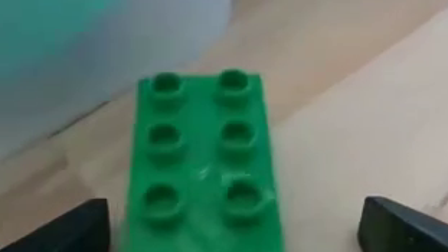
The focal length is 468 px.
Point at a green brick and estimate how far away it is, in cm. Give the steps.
Pixel: (202, 215)
Opposite edges: (124, 217), (278, 213)
Span in pixels = sqrt((278 - 124)^2 + (217 - 213)^2) = 154 px
True span: about 3.0 cm
Depth = focal length * true span / span in pixels = 468 * 3.0 / 154 = 9.1 cm
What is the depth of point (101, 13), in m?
0.117
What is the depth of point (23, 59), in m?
0.114
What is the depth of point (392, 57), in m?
0.142
